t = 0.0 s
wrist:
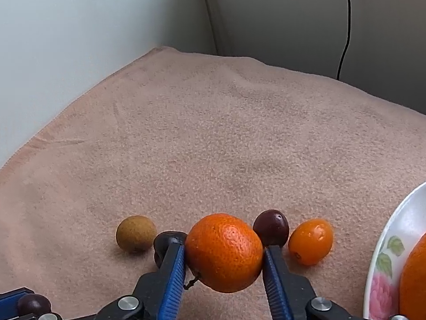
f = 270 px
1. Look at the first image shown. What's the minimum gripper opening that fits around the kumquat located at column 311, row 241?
About 3.0 cm.
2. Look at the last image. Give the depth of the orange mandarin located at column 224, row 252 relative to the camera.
About 10.7 cm.
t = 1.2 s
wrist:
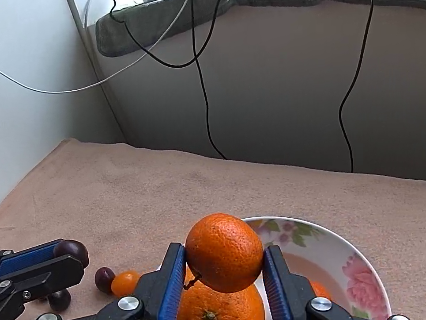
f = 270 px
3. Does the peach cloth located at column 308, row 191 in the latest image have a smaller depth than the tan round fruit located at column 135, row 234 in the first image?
No.
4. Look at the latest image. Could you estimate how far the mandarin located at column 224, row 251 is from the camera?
About 10.7 cm.
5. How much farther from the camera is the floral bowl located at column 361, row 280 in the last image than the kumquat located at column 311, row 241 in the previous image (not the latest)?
2.4 cm.
